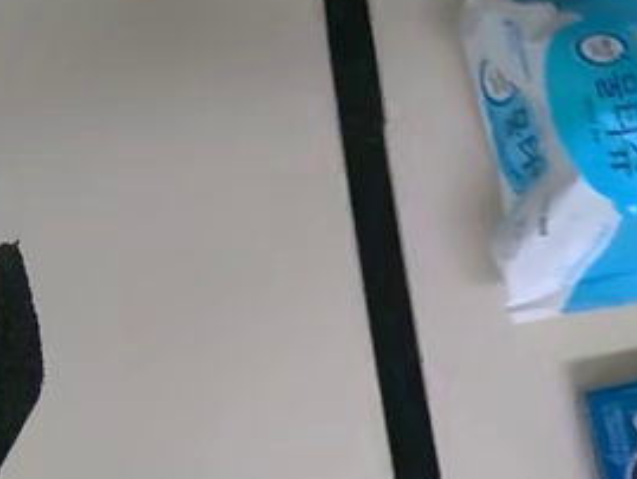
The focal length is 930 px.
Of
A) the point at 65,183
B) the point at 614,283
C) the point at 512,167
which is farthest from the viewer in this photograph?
the point at 65,183

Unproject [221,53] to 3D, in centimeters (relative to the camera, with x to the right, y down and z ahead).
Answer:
(-3.9, -7.6, 38.5)

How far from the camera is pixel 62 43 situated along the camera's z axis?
389 mm

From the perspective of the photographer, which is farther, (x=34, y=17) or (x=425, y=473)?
(x=34, y=17)

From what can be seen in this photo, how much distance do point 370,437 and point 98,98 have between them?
0.173 m

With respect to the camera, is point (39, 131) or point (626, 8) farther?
point (39, 131)

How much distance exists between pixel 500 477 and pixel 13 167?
0.226m

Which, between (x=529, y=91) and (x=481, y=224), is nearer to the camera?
(x=529, y=91)

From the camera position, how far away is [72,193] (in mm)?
379

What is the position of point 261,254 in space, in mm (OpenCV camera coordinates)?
(-21, 6, 370)

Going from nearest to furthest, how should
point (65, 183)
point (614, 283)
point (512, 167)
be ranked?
point (614, 283), point (512, 167), point (65, 183)

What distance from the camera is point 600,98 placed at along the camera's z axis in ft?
0.993

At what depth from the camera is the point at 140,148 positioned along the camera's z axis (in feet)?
1.248

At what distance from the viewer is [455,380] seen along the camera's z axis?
0.359 m

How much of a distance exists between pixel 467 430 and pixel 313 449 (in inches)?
2.32

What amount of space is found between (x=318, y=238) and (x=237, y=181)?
0.130ft

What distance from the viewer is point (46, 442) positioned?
1.192ft

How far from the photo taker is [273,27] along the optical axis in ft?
1.267

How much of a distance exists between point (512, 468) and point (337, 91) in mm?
164

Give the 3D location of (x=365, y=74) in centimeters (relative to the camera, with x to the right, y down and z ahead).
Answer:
(2.0, -6.8, 38.1)

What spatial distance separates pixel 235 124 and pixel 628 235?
16.2 centimetres

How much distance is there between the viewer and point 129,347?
1.205ft

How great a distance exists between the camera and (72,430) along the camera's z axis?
1.192ft
